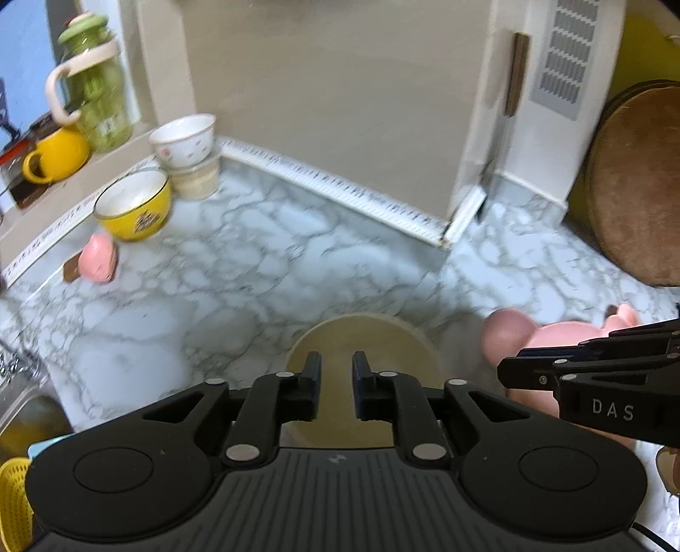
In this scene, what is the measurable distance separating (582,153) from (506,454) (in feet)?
1.706

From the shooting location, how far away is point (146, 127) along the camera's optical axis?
452 millimetres

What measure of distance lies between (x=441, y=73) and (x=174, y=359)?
39.2 cm

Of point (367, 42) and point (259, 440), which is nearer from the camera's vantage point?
point (259, 440)

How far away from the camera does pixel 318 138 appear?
0.377m

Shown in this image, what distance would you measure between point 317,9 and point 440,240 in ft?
0.984

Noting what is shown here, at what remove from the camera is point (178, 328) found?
0.333 m

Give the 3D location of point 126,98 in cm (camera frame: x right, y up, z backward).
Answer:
(-39.5, 34.7, -42.8)

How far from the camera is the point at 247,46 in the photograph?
32.9cm

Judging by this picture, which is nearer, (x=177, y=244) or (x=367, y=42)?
(x=367, y=42)

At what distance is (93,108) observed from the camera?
0.339 meters

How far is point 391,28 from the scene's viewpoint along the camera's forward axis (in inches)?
8.87

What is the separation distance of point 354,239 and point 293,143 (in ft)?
0.524

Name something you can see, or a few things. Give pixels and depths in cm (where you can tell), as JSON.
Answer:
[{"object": "sink", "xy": [26, 421]}, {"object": "yellow bowl", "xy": [134, 204]}, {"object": "beige bowl", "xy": [198, 181], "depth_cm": 46.8}, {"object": "wooden board", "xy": [638, 183]}, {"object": "small pink dish", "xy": [100, 257], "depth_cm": 37.0}, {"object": "white bowl", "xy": [183, 140], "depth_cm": 39.1}]

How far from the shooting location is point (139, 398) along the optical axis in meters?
0.274

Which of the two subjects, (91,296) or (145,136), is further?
(145,136)

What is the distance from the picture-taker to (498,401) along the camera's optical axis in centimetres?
8.1

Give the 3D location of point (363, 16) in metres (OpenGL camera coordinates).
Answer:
(0.026, 0.260, -0.229)
